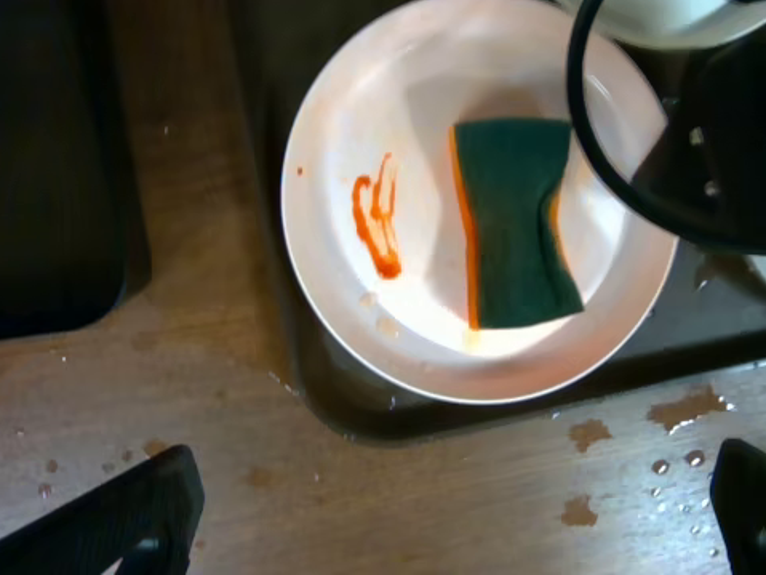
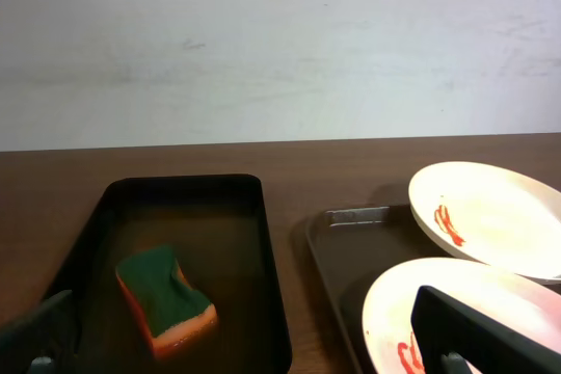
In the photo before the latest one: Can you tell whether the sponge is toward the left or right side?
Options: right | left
right
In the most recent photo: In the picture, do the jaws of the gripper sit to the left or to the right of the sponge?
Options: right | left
right
